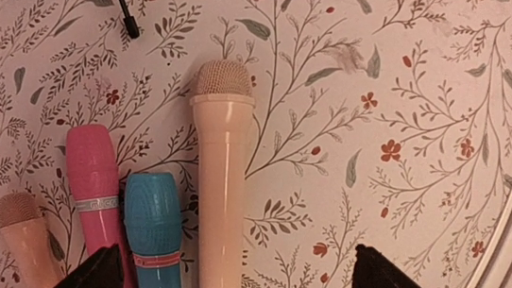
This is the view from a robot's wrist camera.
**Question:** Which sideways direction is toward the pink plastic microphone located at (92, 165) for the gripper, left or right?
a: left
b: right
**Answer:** a

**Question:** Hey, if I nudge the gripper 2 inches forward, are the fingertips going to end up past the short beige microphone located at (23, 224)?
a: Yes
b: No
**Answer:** b

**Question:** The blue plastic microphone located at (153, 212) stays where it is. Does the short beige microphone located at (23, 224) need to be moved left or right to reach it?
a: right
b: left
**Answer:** a

